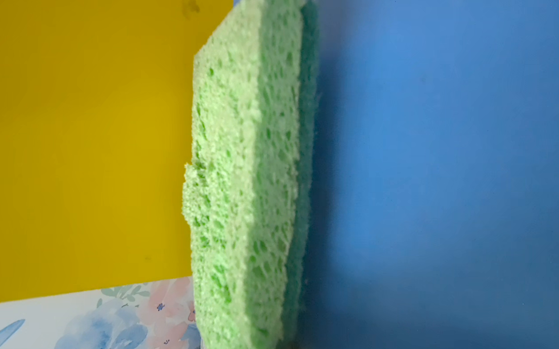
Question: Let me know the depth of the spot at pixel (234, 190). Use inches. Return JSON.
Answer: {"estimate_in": 3.7}

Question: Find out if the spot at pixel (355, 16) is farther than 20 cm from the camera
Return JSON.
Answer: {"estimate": false}

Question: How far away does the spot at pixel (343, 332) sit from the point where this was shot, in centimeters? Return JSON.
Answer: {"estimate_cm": 8.5}

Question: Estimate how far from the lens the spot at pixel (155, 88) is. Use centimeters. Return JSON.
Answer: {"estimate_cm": 13.5}

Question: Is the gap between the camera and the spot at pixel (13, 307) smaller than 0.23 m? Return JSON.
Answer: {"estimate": false}

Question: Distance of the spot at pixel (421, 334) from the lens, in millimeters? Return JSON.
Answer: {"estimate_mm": 66}

